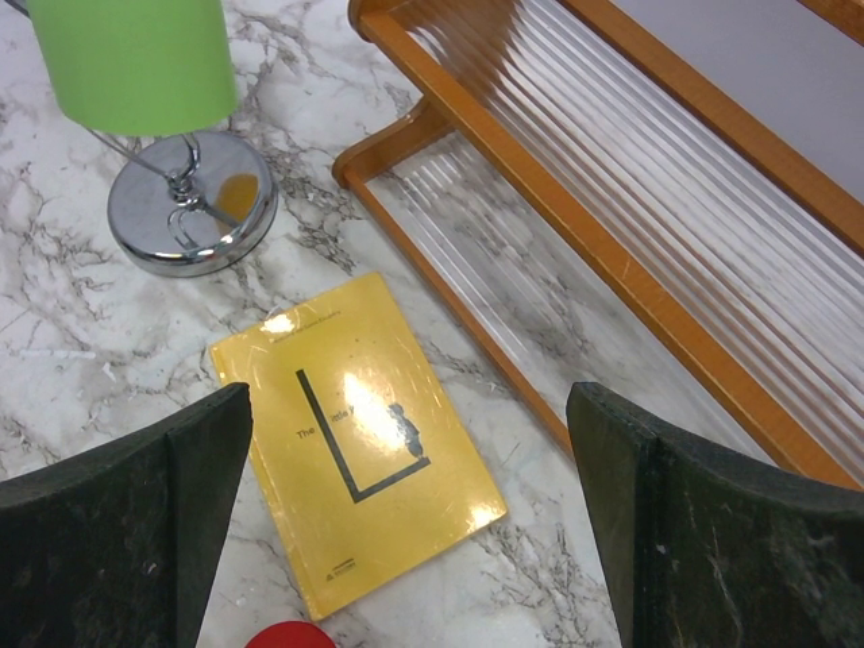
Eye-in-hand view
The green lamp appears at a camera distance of 25.0 cm.
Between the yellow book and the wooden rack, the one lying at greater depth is the yellow book.
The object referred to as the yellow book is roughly 21.2 cm long.
